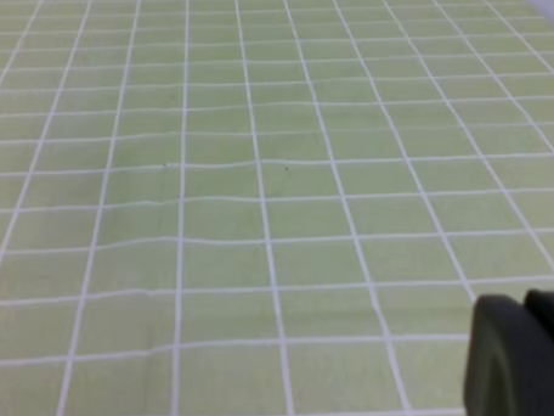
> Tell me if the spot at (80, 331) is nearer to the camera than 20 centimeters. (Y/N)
N.
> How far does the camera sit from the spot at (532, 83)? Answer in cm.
57.6 centimeters.
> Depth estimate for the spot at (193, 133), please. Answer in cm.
49.7 centimeters.
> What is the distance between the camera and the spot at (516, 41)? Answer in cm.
64.2 centimeters.
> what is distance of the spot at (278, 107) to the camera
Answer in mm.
532 millimeters.
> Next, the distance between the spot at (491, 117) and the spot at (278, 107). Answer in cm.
14.9 centimeters.
